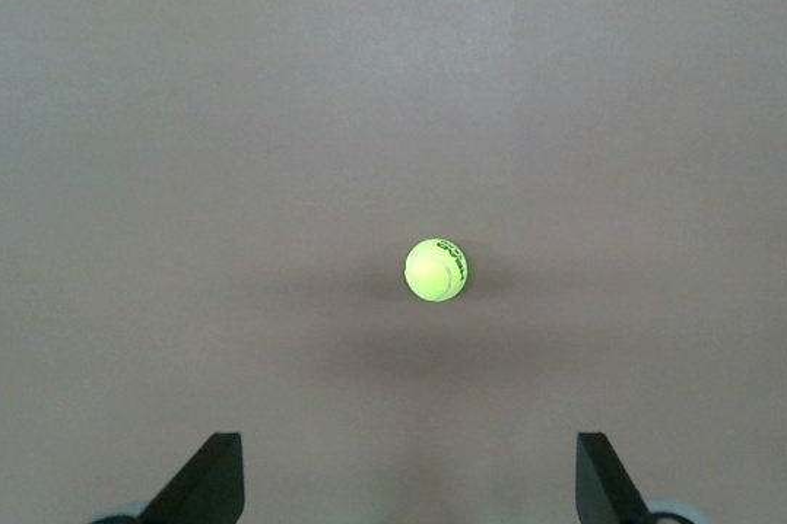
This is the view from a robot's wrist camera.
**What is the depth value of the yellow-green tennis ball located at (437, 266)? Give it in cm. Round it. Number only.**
58

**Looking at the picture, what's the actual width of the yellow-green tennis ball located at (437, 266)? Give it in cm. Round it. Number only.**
7

